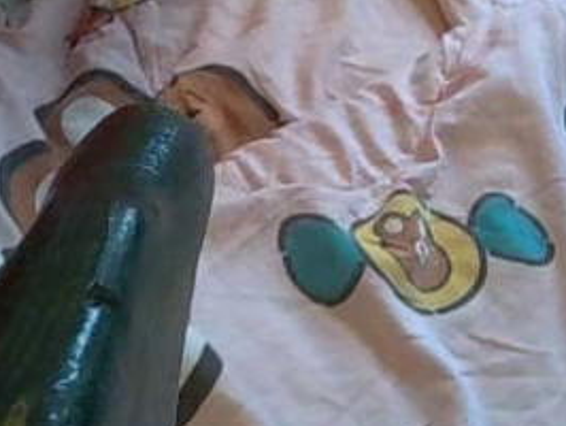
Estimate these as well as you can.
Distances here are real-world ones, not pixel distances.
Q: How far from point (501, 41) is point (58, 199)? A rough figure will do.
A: 49 cm
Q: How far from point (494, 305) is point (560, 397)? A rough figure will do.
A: 5 cm
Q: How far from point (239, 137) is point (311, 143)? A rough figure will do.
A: 5 cm
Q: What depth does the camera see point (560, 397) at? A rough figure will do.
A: 41 cm
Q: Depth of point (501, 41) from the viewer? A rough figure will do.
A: 53 cm
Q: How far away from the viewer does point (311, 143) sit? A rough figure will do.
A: 48 cm
